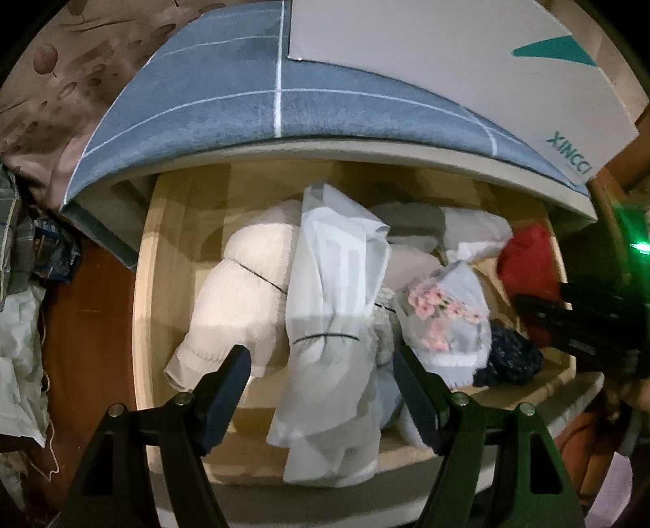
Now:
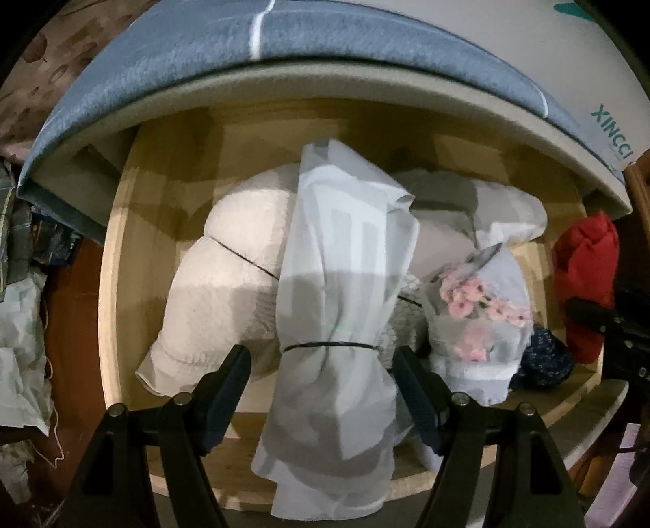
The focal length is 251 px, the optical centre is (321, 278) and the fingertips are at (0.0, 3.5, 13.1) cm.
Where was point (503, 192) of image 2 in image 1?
[469, 216]
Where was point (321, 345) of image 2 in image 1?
[321, 336]
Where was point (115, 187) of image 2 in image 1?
[144, 213]
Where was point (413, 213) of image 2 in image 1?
[388, 240]
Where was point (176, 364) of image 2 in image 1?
[202, 362]
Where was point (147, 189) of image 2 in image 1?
[172, 216]
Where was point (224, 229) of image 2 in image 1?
[244, 253]
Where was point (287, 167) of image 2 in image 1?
[289, 203]
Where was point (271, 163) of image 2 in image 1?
[273, 196]
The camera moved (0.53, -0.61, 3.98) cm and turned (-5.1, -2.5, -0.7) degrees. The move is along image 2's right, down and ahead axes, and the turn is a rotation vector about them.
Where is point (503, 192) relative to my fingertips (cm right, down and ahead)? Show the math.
In image 1: (469, 216)
Lens distortion: too large to triangulate
Estimated depth ≈ 16.4 cm
Right of the camera ≈ 15.7 cm
Down from the camera ≈ -7.4 cm
Offset = (right, down, depth) - fingertips = (15.7, -7.4, 16.4) - (0.0, 3.5, 13.1) = (15.7, -10.9, 3.3) cm
Would the fingertips close on that exact spot? no
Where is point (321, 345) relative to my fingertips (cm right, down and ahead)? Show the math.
In image 1: (321, 336)
Lens distortion: small
Corrected for the turn = (321, 336) rotated by (5.1, 2.5, 0.7) degrees = (331, 313)
Shift in y = 313 - 345 = -32 px
Pixels from centre = 313 - 278 = 35 px
Depth = (focal length × move down - pixels from centre × move ahead) / shift = (251 × (-0.61) - 35 × 3.98) / (-32) = (-153.11 - 139.3) / (-32) = -292.41 / (-32) = 9.1 cm
Right of the camera = (x - centre x) × depth / focal length = (321 - 321) × 9.1 / 251 = 0.0 cm
Down from the camera = (y - centre y) × depth / focal length = (345 - 278) × 9.1 / 251 = 2.4 cm
Offset = (right, down, depth) - fingertips = (0.0, 2.4, 9.1) - (0.0, 3.5, 13.1) = (0.0, -1.1, -4.0) cm
Would the fingertips close on that exact spot? no
